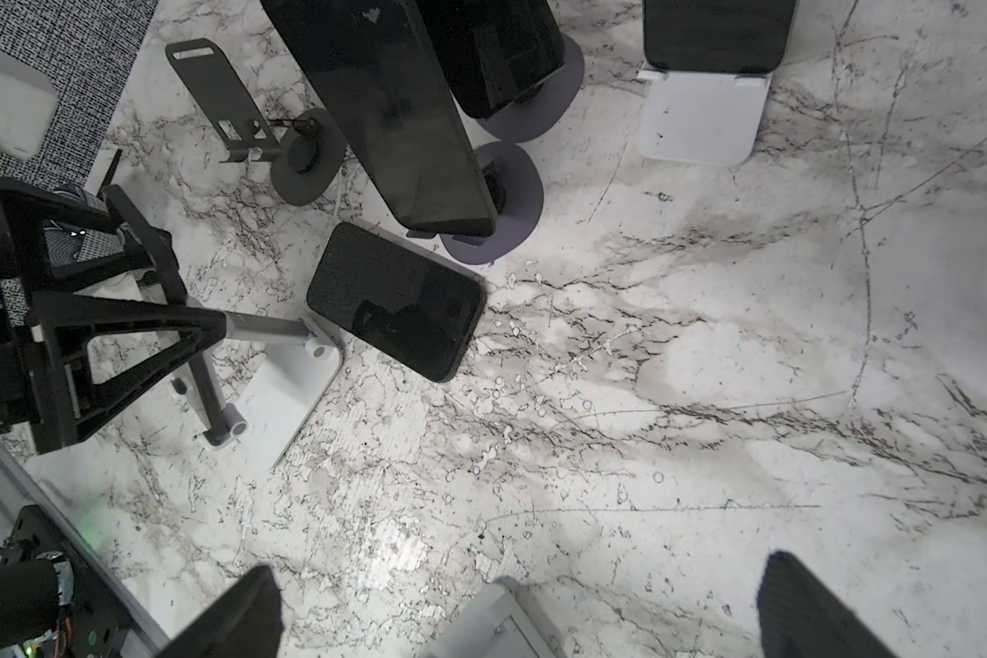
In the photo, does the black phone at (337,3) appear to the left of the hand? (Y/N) Y
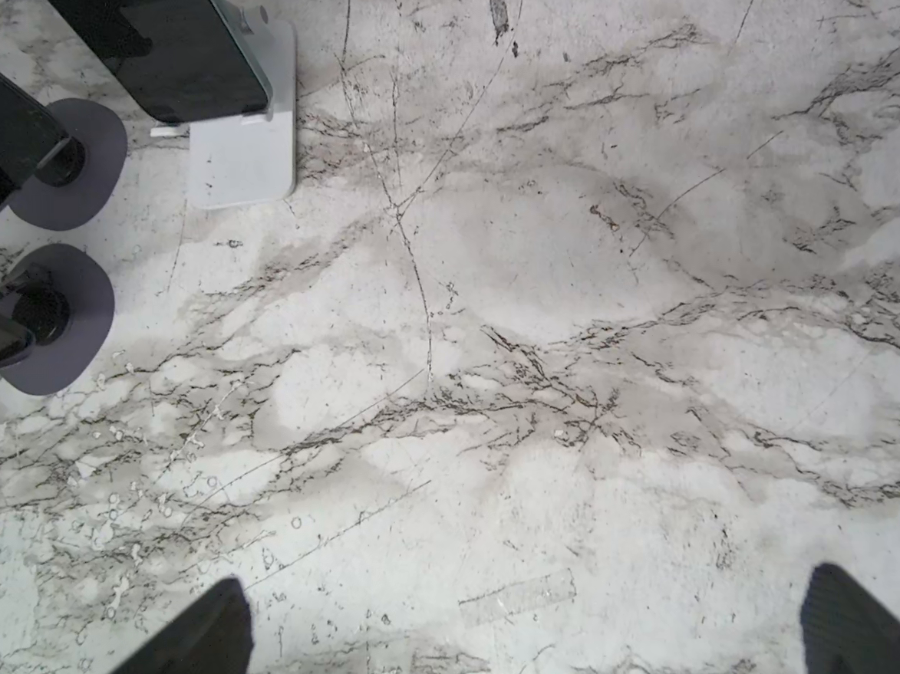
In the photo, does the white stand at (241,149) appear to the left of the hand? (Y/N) Y
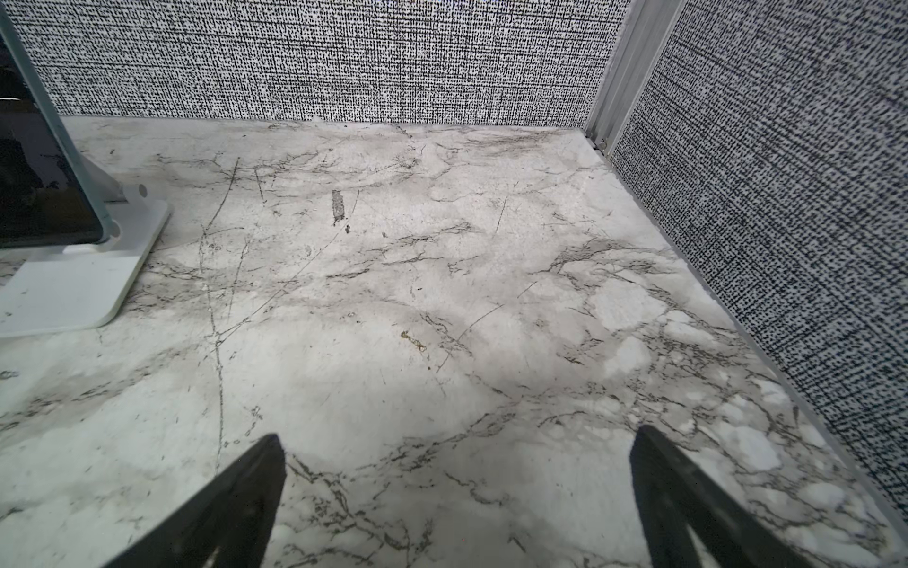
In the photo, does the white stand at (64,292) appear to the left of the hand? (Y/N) Y
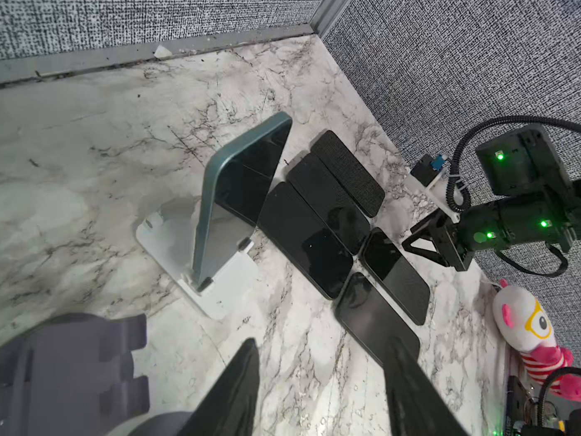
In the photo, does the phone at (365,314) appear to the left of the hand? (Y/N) N
